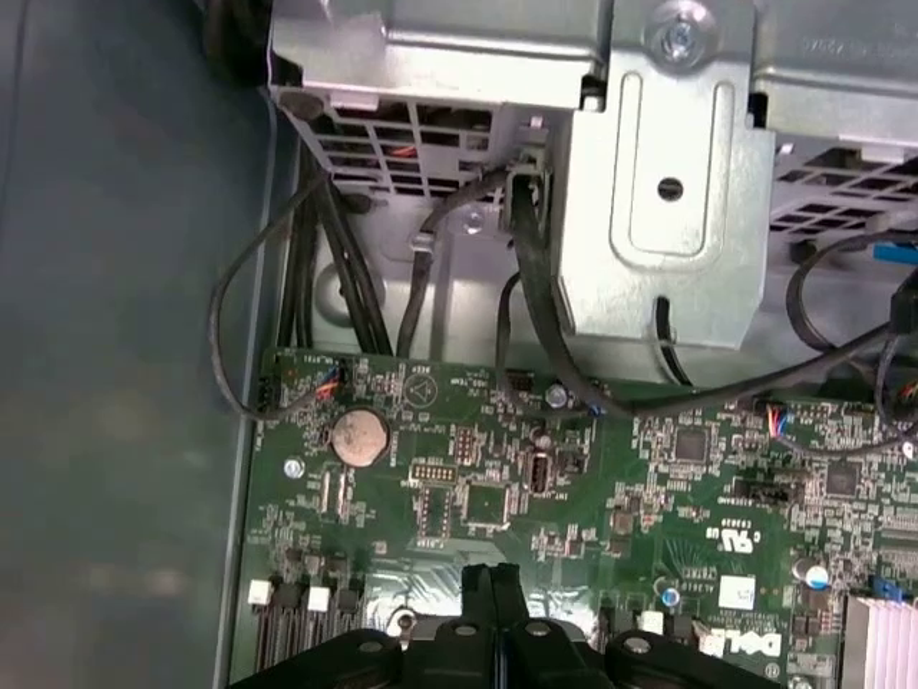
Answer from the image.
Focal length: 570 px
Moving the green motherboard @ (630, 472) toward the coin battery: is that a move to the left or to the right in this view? left
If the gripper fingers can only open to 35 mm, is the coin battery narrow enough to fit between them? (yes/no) yes
